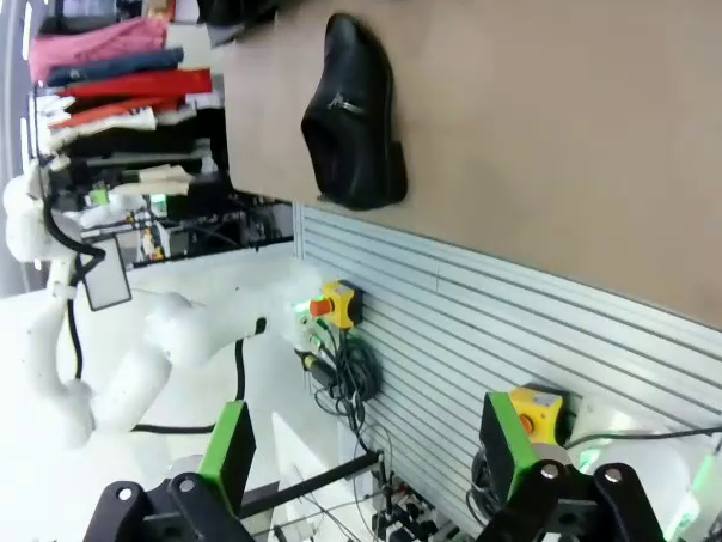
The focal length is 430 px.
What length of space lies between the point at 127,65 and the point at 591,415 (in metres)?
2.042

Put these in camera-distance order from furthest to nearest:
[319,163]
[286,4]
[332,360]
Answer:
1. [332,360]
2. [286,4]
3. [319,163]

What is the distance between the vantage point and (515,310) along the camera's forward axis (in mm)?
580

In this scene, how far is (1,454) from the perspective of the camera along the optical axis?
1.025 metres

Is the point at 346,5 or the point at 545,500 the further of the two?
the point at 346,5

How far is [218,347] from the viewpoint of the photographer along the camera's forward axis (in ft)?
2.901

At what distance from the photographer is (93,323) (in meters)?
1.091

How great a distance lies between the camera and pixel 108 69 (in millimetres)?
1530

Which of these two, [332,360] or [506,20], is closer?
[506,20]

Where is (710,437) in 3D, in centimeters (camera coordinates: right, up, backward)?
(39.6, -18.4, -34.6)

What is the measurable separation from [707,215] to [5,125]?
364.1cm

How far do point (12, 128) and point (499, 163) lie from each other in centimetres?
342.9

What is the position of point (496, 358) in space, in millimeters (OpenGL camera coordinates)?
(206, -131, -626)

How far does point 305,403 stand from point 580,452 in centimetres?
94.7

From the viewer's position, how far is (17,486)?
3.457 feet

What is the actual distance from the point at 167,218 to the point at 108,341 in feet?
6.042

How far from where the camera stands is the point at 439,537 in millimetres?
771

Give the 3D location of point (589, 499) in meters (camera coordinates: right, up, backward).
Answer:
(0.056, -0.055, -0.085)

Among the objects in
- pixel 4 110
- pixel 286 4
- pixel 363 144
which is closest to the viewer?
pixel 363 144

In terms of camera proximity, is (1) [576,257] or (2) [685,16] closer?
(2) [685,16]

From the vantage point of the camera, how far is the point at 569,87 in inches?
12.37

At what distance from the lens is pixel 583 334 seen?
1.619 ft

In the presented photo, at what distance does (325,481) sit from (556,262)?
0.531 m
